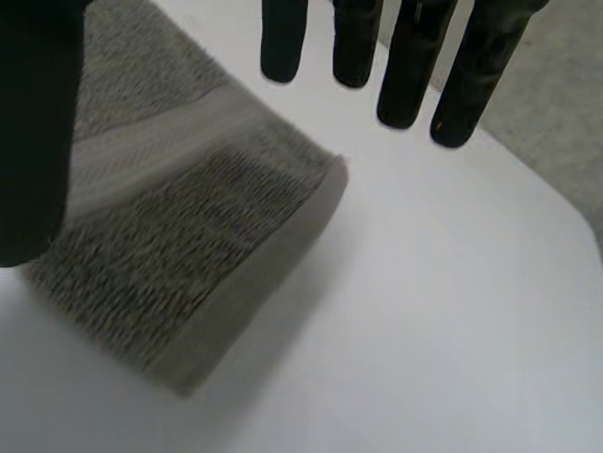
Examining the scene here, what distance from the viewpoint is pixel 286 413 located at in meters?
0.183

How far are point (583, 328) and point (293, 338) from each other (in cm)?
29.8

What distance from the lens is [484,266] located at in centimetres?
34.7

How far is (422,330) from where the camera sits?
258 millimetres

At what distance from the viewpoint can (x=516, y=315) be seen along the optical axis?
33.0cm

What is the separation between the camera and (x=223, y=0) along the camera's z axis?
0.424m

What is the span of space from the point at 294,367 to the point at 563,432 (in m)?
0.192

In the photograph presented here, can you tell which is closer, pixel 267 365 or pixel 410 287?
pixel 267 365

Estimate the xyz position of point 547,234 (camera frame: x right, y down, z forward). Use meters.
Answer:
(0.250, 0.008, 0.487)

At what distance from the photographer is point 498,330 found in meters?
0.304

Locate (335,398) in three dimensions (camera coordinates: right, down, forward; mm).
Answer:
(14, 73, 200)

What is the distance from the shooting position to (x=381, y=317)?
245 mm

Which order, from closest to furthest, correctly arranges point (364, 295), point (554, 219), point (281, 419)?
point (281, 419), point (364, 295), point (554, 219)

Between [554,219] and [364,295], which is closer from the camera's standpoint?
[364,295]

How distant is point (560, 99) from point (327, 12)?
0.312 meters

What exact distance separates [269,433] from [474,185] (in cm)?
35.4

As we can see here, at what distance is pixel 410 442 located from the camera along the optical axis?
0.210m

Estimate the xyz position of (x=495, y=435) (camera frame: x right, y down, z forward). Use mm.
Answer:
(100, 108, 246)

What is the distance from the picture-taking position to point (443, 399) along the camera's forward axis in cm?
23.8

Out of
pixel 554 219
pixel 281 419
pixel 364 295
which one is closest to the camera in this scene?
pixel 281 419

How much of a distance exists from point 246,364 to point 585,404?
10.05 inches

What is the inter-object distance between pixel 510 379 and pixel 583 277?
0.247m
